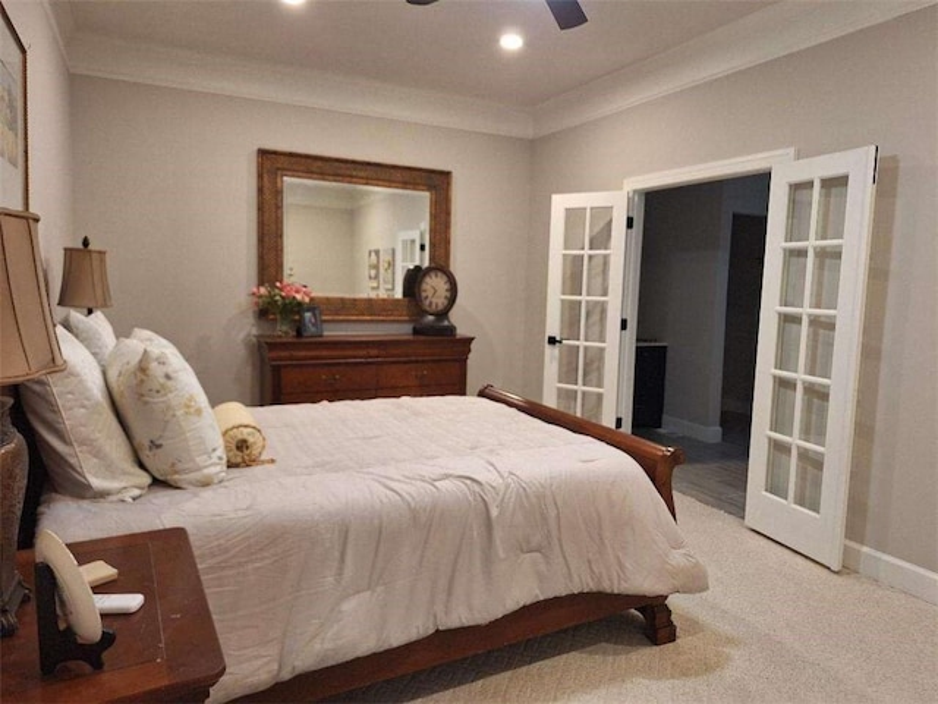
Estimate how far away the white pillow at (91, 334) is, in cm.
233.6
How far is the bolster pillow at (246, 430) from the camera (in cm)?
220.1
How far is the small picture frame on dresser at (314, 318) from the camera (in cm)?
447.7
